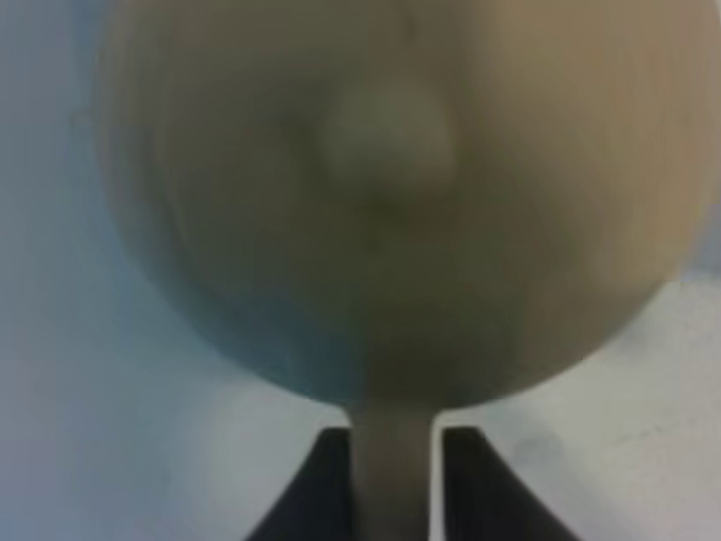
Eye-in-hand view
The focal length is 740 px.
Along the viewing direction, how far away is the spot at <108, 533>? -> roughly 173 millimetres
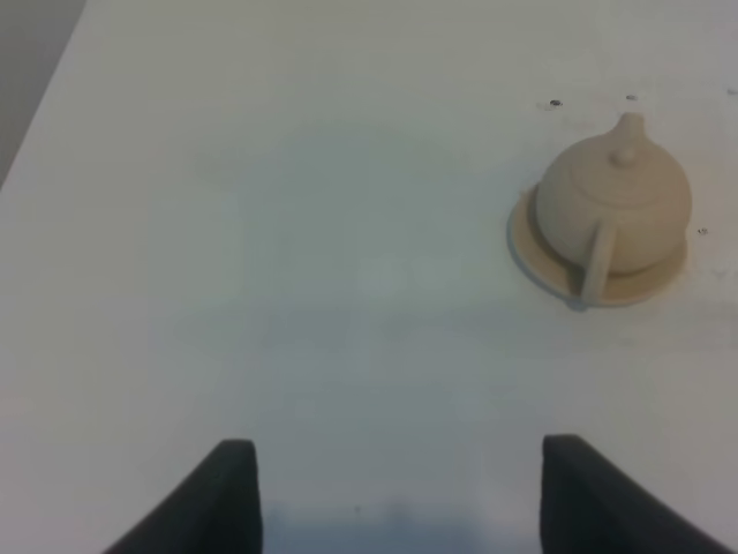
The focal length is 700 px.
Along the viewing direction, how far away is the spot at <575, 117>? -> roughly 524 millimetres
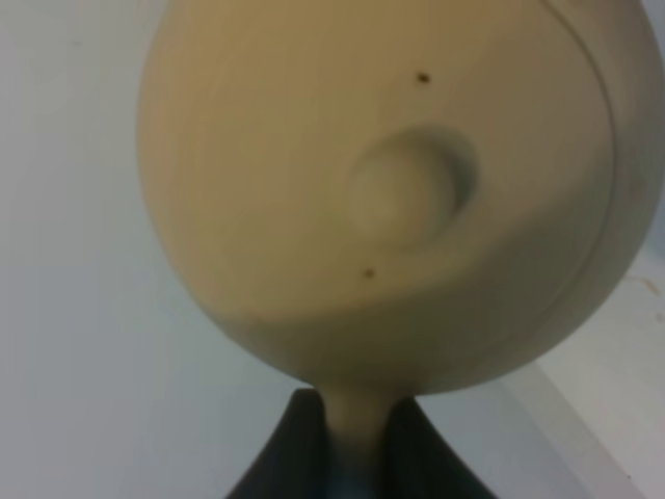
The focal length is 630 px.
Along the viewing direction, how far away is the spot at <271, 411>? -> roughly 362 millimetres
